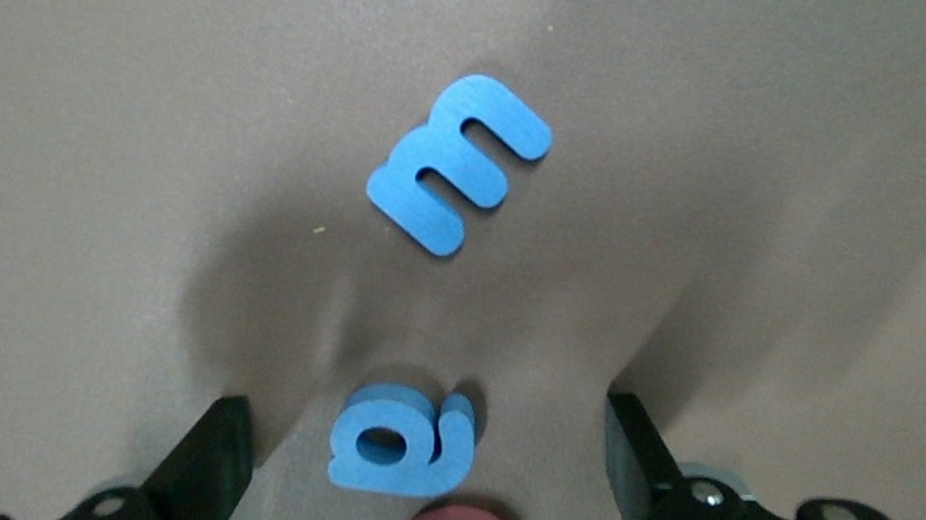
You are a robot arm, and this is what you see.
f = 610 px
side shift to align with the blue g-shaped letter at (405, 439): 0.2 inches to the left
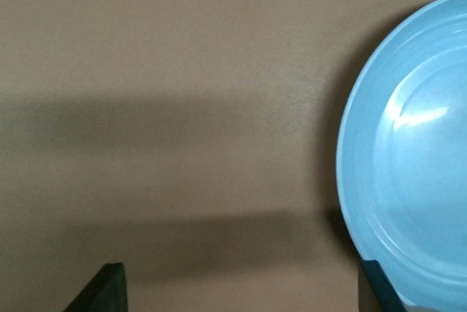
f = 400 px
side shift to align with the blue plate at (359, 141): 2.5 inches to the right
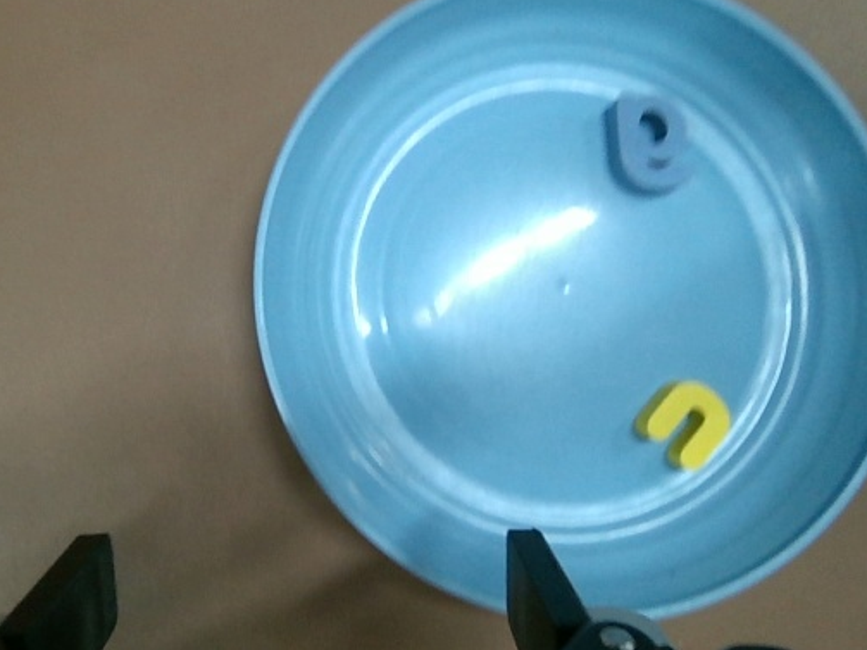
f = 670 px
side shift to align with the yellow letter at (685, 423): 4.6 inches to the right
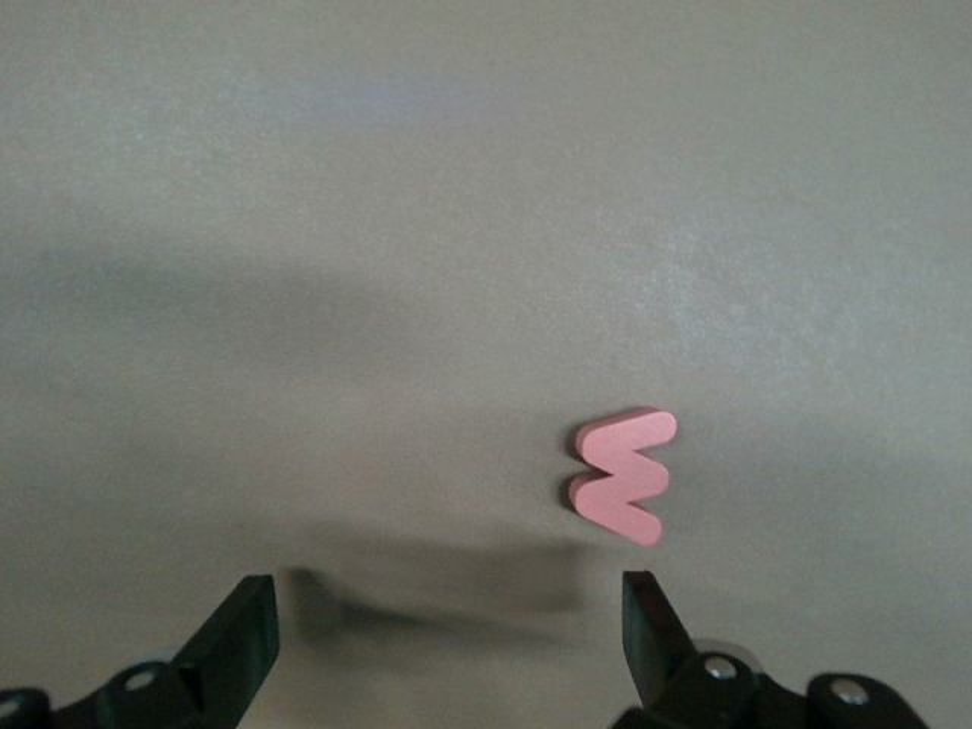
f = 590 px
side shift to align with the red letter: 1.8 inches to the right
